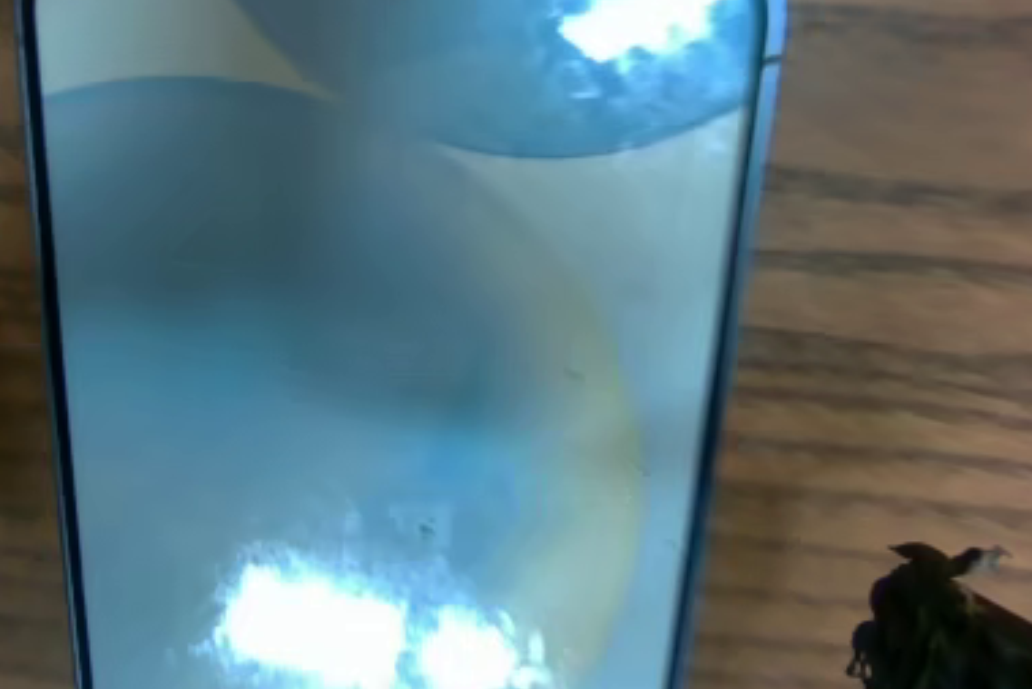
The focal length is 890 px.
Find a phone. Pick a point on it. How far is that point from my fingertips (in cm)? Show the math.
Where the fingertips would meet: pixel (383, 625), depth: about 9.5 cm
Phone: pixel (398, 129), depth: about 9.2 cm
Forward = object depth - fingertip depth = 9.2 - 9.5 = -0.3 cm
Right of the fingertips: about 0.2 cm
Down from the fingertips: about -5.3 cm
Distance = sqrt(forward^2 + right^2 + down^2) = sqrt((-0.3)^2 + 0.2^2 + (-5.3)^2) = 5.3 cm
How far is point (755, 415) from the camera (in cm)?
11.0
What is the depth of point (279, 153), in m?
0.093
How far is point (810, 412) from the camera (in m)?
0.110
